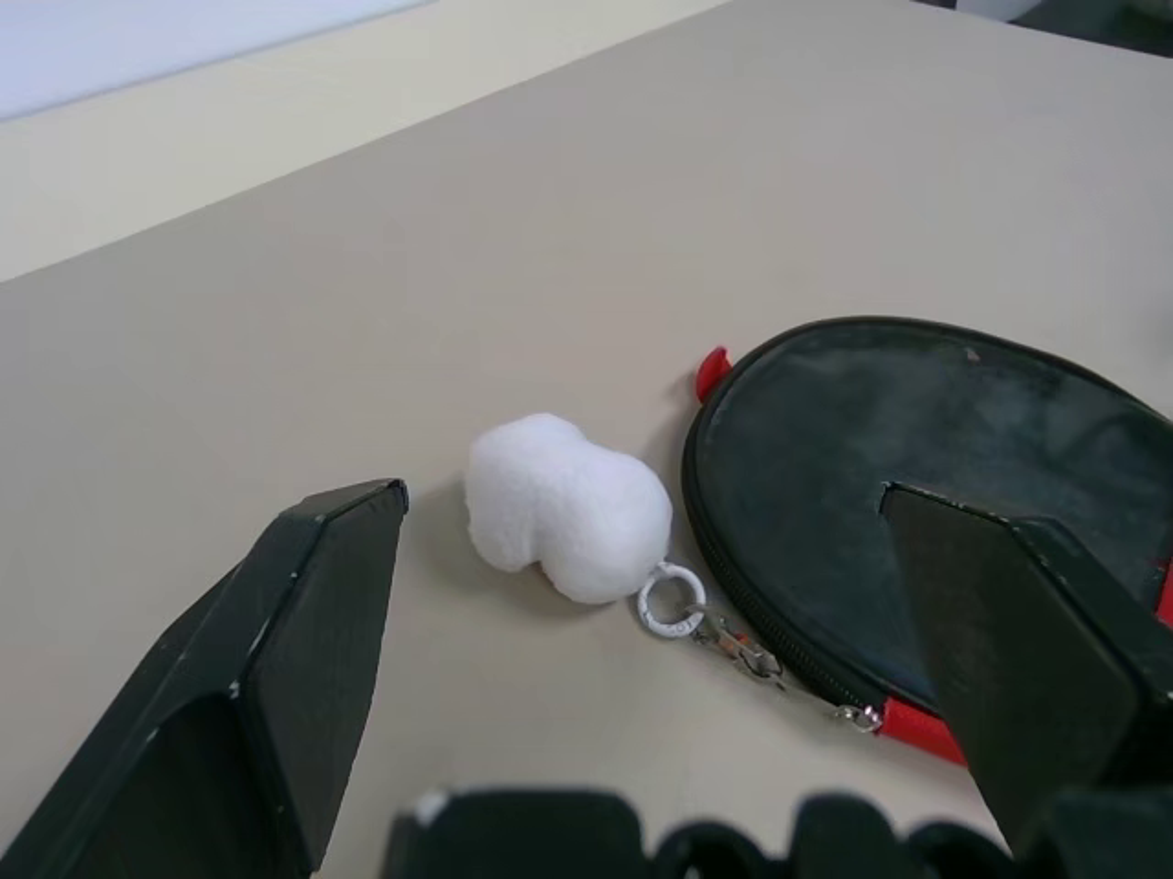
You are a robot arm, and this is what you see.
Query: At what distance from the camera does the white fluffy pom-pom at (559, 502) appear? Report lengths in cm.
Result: 19.7cm
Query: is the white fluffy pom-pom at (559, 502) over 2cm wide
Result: yes
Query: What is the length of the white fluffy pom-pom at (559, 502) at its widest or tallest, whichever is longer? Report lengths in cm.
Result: 6.3cm
